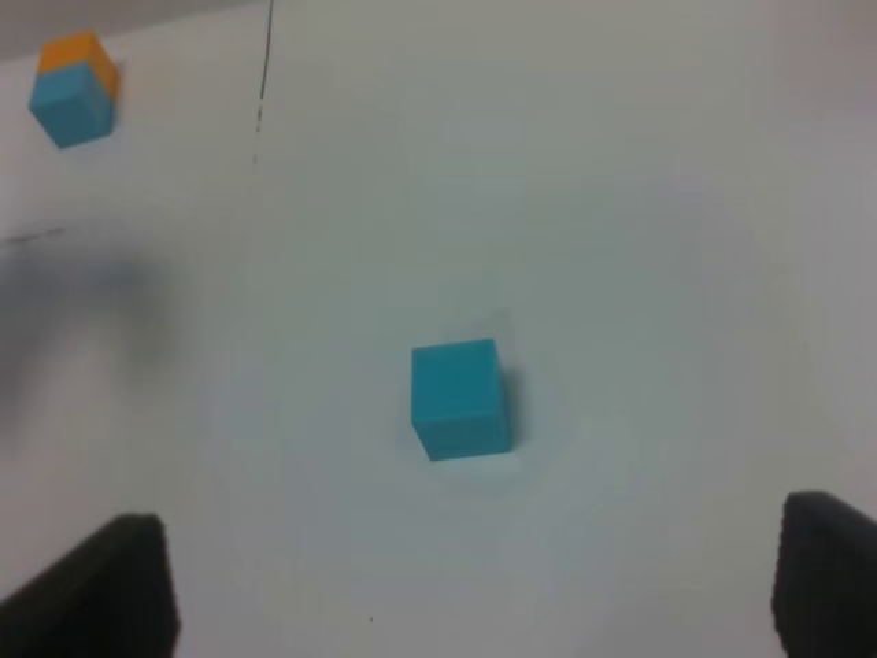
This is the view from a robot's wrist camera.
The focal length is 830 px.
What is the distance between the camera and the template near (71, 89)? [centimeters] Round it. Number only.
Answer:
58
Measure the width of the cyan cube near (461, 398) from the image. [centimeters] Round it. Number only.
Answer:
4
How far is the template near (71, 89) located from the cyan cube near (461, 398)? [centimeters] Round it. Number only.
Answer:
39
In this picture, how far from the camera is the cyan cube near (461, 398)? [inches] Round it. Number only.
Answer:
15
